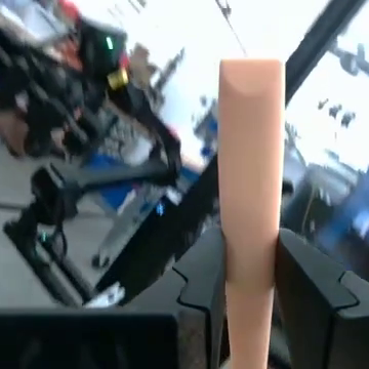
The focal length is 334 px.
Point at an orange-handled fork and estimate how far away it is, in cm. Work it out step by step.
Location: (251, 185)
Opposite edges: (220, 213), (279, 213)
Span in pixels = 279 - 220 = 59 px
Actual span: about 1.7 cm
Distance = focal length * actual span / span in pixels = 334 * 1.7 / 59 = 9.6 cm
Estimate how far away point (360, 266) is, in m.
1.070
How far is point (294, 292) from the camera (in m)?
0.086
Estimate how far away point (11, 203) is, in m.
2.005
